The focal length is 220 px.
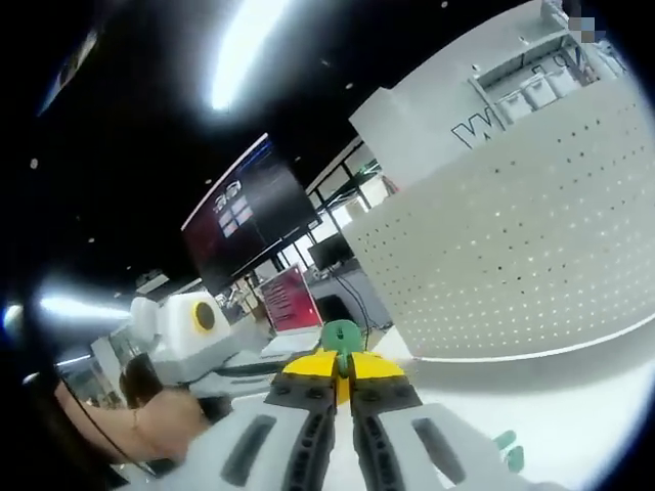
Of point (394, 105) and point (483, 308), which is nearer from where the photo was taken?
point (483, 308)

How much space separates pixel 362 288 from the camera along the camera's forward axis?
102.44 inches

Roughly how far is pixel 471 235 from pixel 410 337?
0.925ft

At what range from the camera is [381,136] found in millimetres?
2608

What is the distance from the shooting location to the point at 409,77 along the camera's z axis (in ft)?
6.54

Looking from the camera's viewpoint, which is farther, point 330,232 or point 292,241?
point 330,232

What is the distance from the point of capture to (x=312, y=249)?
9.888ft

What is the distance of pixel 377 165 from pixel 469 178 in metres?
3.75

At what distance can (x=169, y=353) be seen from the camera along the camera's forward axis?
102 millimetres

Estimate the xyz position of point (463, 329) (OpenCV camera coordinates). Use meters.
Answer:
(0.228, 0.146, 0.338)

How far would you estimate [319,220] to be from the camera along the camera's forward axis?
1.967ft

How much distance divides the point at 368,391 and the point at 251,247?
0.69 metres

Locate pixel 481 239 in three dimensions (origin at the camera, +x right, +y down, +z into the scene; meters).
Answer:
(0.198, -0.016, 0.258)

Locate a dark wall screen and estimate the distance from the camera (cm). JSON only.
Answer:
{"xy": [251, 210], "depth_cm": 65.0}

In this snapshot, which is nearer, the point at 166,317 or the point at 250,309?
the point at 166,317

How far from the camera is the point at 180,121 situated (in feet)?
4.39

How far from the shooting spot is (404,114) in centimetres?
228.5

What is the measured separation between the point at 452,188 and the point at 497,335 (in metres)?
0.27
